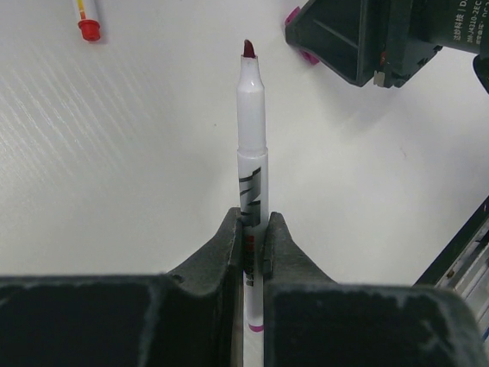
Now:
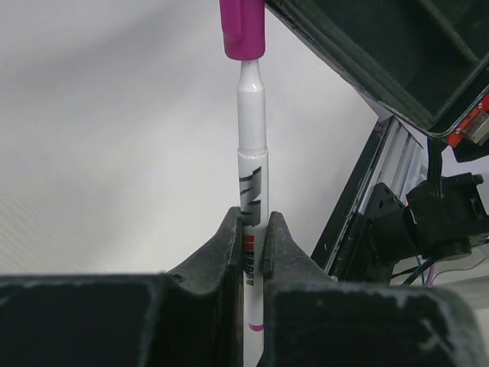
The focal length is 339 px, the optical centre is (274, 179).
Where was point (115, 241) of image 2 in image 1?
[301, 121]
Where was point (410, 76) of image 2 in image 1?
moved
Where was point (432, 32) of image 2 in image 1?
moved
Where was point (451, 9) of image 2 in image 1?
moved
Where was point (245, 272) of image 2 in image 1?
moved
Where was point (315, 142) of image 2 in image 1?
out of view
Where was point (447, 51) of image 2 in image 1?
moved
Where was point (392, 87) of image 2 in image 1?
moved
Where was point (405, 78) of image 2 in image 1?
moved
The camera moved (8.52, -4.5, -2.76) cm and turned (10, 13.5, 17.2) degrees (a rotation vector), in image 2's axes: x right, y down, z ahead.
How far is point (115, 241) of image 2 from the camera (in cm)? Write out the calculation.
Match in image 1: (301, 121)
Lens distortion: small
Without the rotation = (301, 121) rotated by (-10, -13.5, -17.2) degrees = (212, 186)
Disparity in x = 212 - 115 = 97 px
Pixels from centre = 212 - 274 = -62 px
Depth = (focal length * move right - pixels from centre * move ahead) / disparity = (339 * 8.52 - (-62) * (-2.76)) / 97 = (2888.28 - 171.12) / 97 = 2717.16 / 97 = 28.0 cm
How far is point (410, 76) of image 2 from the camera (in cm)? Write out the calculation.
Match in image 1: it moved, so can't triangulate
Depth by eye ~ 10.3 cm
